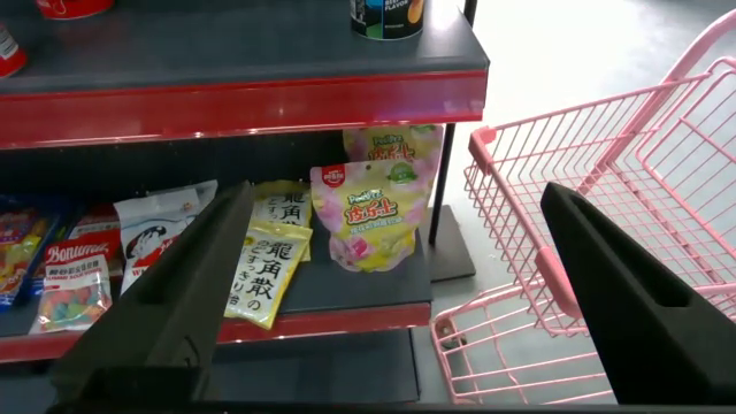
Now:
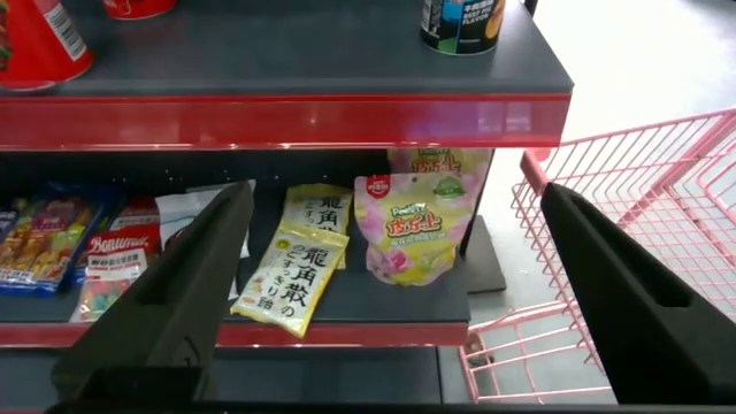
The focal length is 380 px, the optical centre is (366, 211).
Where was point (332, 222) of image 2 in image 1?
[296, 216]
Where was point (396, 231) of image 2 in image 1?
[354, 219]
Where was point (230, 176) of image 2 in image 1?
[192, 178]
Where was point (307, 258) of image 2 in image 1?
[272, 252]
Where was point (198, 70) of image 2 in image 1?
[134, 65]
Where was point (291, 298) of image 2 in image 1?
[257, 292]
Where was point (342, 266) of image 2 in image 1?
[307, 258]
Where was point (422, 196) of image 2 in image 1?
[377, 182]
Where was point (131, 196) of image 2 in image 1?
[89, 204]
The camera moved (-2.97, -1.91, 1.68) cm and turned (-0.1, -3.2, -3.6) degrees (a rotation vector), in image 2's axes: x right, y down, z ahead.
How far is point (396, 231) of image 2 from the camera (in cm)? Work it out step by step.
Same point in image 1: (354, 219)
Lens distortion: small
Corrected for the turn = (354, 219) rotated by (0.1, 3.2, 3.6) degrees = (375, 218)
Shift in x = 375 − 396 = -21 px
Pixels from centre = 375 − 366 = 9 px
Depth = (focal length × move right − pixels from centre × move ahead) / shift = (380 × (-2.97) − 9 × 1.68) / (-21) = (-1128.6 − 15.12) / (-21) = -1143.72 / (-21) = 54.5 cm
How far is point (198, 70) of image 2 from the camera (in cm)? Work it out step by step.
Same point in image 1: (134, 65)
Lens distortion: small
Corrected for the turn = (134, 65) rotated by (0.1, 3.2, 3.6) degrees = (171, 56)
Shift in x = 171 − 198 = -27 px
Pixels from centre = 171 − 366 = -195 px
Depth = (focal length × move right − pixels from centre × move ahead) / shift = (380 × (-2.97) − (-195) × 1.68) / (-27) = (-1128.6 − (-327.6)) / (-27) = -801 / (-27) = 29.7 cm
